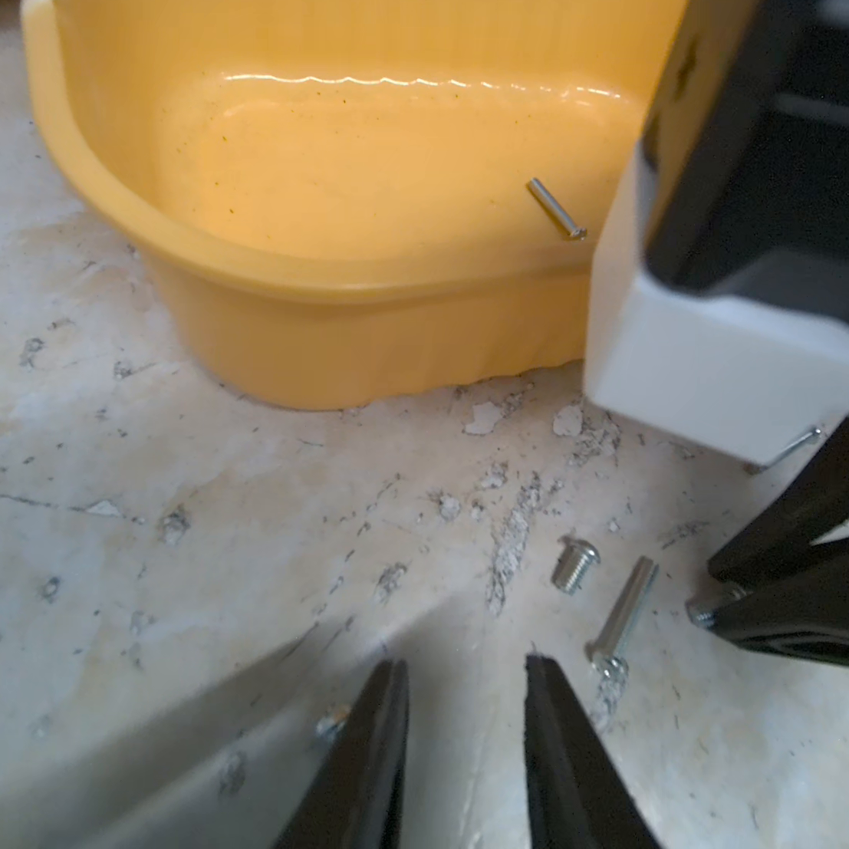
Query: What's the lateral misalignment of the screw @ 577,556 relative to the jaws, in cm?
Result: It comes to 2.8 centimeters to the right.
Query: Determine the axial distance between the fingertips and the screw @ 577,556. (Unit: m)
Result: That'd be 0.044 meters.
